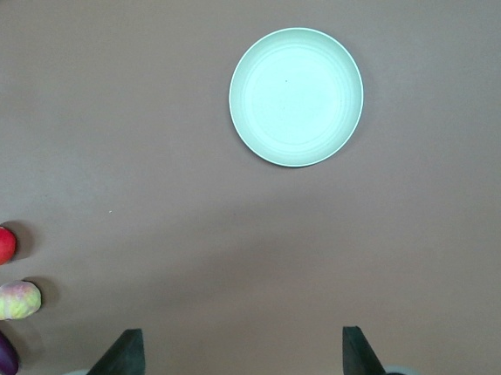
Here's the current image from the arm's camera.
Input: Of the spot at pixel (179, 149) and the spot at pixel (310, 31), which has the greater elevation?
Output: The spot at pixel (310, 31).
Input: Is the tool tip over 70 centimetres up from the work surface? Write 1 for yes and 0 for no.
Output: 0.
